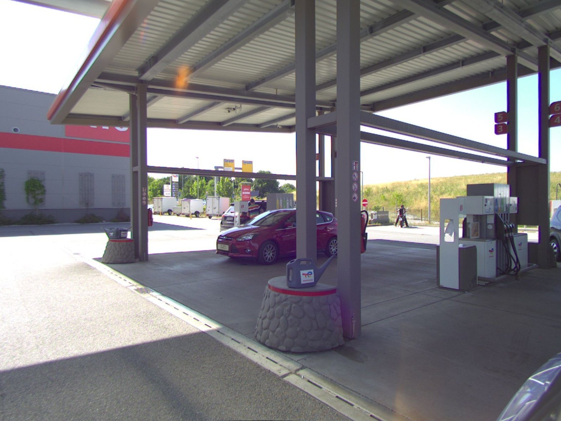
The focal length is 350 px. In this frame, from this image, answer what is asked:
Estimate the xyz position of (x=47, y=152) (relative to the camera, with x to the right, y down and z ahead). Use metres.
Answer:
(-16.89, -4.01, 24.23)

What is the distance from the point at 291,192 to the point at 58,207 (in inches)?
803

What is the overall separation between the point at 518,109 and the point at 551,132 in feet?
3.29

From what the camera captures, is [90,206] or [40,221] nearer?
[40,221]

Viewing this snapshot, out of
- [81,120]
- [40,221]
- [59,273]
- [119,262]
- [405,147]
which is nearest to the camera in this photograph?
[405,147]

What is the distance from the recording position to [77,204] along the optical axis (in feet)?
83.9

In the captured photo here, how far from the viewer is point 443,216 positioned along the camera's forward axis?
21.7ft

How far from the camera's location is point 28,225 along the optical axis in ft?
75.1

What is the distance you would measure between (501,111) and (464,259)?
229 inches

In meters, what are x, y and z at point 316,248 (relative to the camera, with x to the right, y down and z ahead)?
(0.46, 0.48, 4.60)

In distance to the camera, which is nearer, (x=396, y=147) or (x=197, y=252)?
(x=396, y=147)

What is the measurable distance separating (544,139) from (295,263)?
7093 mm

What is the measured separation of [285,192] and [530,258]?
24.7 feet

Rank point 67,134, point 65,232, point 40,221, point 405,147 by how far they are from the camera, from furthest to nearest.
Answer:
point 67,134 > point 40,221 > point 65,232 > point 405,147

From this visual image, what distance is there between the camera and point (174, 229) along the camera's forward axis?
70.0 ft

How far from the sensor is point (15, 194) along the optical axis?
2304 centimetres

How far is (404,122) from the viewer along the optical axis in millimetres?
4743

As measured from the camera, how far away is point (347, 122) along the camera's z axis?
13.1 ft

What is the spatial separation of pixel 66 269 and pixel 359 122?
24.1 ft

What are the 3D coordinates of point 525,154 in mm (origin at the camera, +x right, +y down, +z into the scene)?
(5388, -1177, 7976)

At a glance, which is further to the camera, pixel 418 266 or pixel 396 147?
pixel 418 266

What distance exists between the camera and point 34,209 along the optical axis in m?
23.7

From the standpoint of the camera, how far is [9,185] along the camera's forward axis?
74.8 feet
